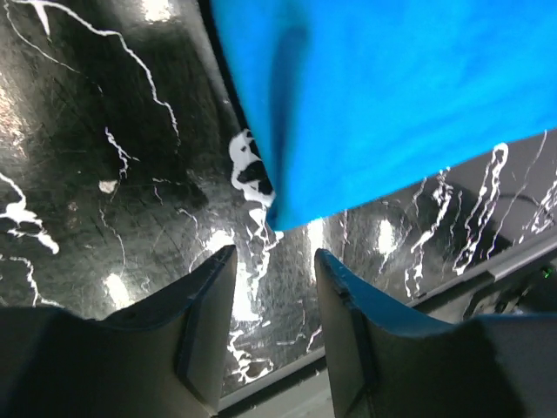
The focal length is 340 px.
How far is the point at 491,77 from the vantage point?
161 millimetres

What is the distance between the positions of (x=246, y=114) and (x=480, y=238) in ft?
0.869

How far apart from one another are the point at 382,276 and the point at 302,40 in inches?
7.67

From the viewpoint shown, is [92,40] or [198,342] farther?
[92,40]

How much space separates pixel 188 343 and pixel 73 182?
0.087 m

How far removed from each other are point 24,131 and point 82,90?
23 millimetres

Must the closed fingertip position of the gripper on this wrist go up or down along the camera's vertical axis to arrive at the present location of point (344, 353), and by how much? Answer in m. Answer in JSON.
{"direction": "down", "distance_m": 0.018}

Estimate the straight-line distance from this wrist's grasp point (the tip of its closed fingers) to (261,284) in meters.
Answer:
0.060

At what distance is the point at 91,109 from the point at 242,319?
14.8 centimetres

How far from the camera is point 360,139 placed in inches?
6.02

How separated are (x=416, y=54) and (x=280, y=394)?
10.98 inches

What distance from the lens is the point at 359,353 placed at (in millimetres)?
71

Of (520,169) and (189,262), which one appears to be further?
(520,169)

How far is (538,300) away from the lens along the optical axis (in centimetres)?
38.4

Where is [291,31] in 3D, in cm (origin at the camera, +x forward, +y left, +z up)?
(11.5, -0.4, 6.2)

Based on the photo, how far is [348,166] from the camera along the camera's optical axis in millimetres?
160

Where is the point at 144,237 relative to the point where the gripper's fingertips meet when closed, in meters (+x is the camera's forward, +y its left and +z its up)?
(0.001, 0.059, 0.008)

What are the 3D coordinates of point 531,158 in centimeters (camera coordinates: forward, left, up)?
(26.3, -19.7, 4.2)

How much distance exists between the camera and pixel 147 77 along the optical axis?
4.58 inches

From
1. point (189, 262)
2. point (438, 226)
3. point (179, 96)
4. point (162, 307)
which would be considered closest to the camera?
point (162, 307)

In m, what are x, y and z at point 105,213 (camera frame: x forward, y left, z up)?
(0.137, 0.071, -0.001)

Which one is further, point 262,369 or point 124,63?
point 262,369

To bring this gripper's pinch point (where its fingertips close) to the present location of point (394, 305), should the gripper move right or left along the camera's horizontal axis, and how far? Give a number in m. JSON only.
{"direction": "right", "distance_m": 0.031}

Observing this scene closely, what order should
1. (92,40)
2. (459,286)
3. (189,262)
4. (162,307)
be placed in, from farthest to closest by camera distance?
(459,286) → (189,262) → (92,40) → (162,307)

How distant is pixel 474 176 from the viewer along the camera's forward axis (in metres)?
0.242

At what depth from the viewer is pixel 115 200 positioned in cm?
13.6

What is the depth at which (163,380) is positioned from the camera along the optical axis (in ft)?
0.197
